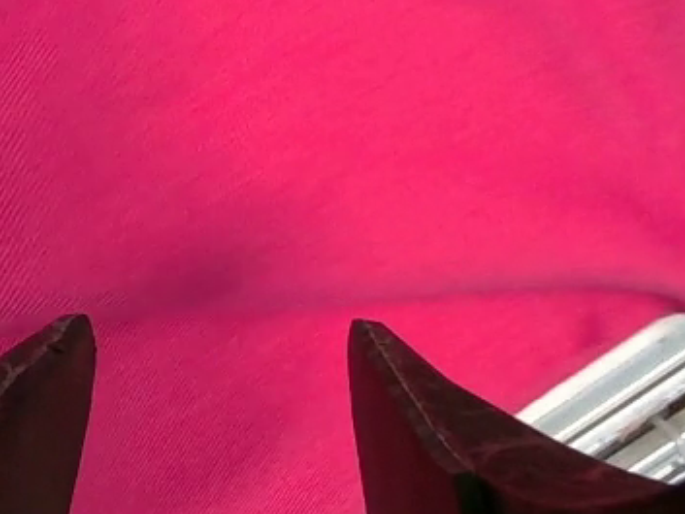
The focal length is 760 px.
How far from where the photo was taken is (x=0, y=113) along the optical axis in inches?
6.71

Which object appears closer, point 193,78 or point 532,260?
point 193,78

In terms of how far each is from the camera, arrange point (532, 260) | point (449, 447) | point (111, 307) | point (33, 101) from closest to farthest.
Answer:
point (449, 447), point (33, 101), point (111, 307), point (532, 260)

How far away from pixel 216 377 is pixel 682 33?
0.163m

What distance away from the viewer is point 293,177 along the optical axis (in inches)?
7.94

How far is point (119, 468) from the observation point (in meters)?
0.223

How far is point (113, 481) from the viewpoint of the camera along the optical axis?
0.736 ft

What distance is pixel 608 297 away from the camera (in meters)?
0.264

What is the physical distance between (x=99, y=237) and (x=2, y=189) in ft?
0.089

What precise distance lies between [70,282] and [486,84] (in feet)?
0.400

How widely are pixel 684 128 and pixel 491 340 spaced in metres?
0.085

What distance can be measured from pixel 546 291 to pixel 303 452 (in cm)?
9.3

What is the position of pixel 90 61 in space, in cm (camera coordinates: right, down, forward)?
(-5.9, -4.6, 17.2)

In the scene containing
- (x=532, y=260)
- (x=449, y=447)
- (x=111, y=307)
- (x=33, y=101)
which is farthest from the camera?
(x=532, y=260)

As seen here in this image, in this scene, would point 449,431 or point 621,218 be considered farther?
point 621,218

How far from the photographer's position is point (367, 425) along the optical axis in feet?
0.423

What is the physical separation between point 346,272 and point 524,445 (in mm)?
135

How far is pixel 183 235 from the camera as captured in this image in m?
0.199

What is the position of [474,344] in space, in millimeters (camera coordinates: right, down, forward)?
(42, 28, 253)

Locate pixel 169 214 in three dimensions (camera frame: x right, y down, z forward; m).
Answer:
(-0.045, -0.011, 0.195)

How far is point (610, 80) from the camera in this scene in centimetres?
22.1

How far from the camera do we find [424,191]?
216 mm
